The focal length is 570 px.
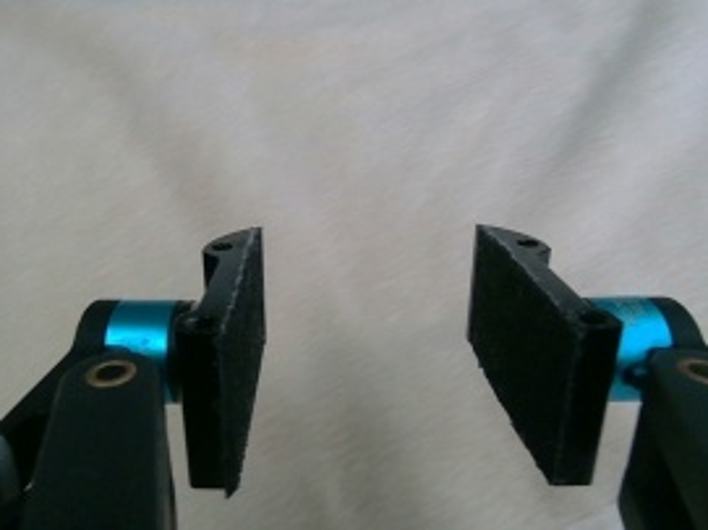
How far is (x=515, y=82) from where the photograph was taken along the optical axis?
0.23m

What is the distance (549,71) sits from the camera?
9.09 inches

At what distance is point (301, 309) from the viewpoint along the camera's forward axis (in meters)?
0.17

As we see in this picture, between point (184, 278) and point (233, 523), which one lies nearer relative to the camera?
point (233, 523)

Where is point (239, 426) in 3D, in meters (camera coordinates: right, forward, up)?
(-0.017, 0.082, -0.024)

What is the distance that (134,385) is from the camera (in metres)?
0.07

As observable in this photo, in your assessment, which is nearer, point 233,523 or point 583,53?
point 233,523

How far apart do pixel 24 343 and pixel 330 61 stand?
6.25 inches

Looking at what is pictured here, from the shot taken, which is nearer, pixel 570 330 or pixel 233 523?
pixel 570 330

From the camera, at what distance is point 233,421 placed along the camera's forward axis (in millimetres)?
79

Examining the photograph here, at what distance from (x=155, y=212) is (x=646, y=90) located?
0.19 meters

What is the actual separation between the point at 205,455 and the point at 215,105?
176 mm

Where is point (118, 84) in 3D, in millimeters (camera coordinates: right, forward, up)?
(-99, 231, 76)

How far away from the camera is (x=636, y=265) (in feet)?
0.60

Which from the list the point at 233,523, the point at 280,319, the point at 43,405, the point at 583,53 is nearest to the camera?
the point at 43,405

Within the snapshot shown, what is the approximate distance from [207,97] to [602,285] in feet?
0.53

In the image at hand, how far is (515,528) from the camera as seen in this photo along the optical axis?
0.14 metres

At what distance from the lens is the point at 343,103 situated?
0.729 feet

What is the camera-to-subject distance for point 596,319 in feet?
0.25

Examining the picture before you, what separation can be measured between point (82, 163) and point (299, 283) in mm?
101

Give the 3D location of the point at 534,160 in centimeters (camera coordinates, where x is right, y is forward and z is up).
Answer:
(6.3, 20.5, 3.7)

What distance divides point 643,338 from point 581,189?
130 millimetres

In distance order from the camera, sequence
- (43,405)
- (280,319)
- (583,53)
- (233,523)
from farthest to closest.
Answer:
(583,53) > (280,319) > (233,523) > (43,405)
